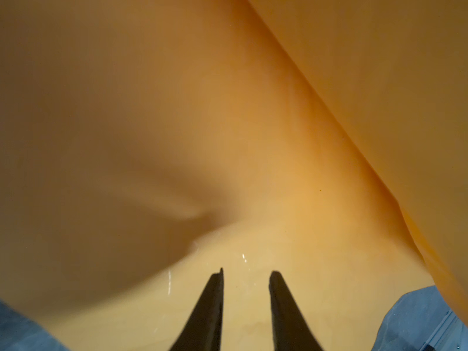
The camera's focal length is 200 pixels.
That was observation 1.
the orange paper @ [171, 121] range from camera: 10.0cm
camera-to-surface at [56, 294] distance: 9.0cm
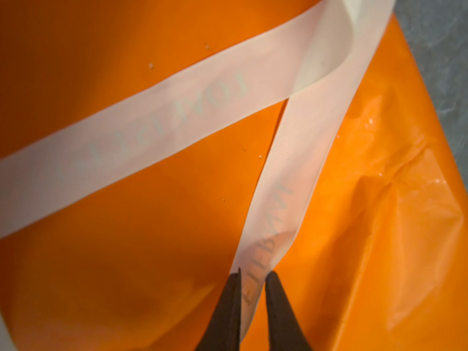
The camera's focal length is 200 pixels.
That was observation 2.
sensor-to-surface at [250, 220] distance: 9.6cm
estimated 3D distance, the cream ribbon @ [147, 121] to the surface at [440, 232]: 14.6cm
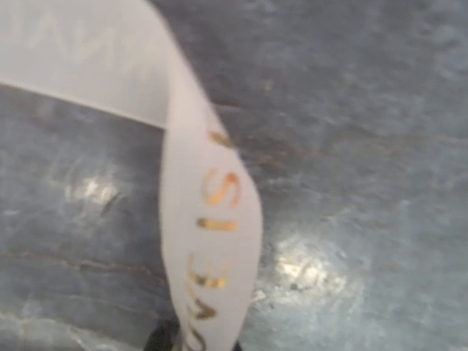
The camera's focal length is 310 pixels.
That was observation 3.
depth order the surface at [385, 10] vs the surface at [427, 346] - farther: the surface at [427, 346]
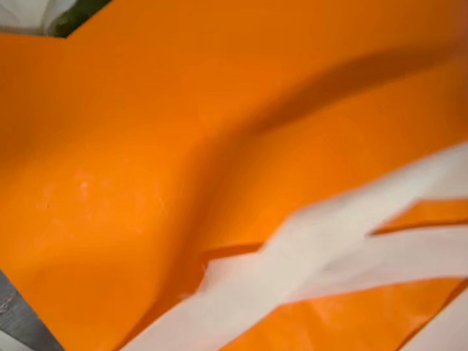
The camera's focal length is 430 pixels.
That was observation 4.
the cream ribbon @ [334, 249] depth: 19.1cm
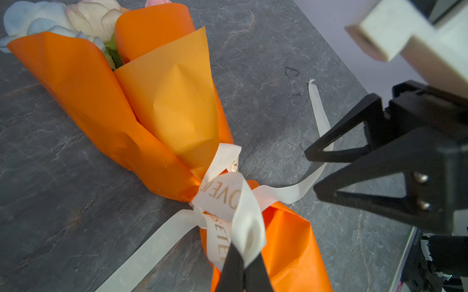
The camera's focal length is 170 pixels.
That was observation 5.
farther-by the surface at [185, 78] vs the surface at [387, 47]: 7.6cm
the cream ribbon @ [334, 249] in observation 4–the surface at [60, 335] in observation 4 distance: 12.4cm
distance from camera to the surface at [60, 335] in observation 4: 18.6cm
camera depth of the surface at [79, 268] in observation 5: 18.1cm
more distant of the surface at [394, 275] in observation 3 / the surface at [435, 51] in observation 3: the surface at [394, 275] in observation 3
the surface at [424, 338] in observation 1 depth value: 33.0cm
